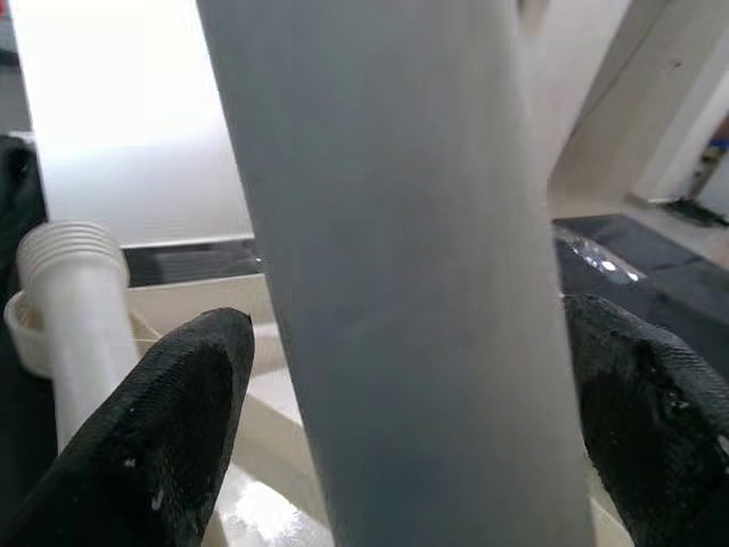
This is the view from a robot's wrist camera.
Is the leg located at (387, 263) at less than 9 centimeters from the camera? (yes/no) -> Yes.
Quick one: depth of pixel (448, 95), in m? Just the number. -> 0.061
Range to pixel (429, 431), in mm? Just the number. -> 62
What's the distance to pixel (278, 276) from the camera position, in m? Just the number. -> 0.072
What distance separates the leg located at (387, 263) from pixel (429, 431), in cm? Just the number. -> 2.3
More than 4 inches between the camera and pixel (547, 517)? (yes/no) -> No.
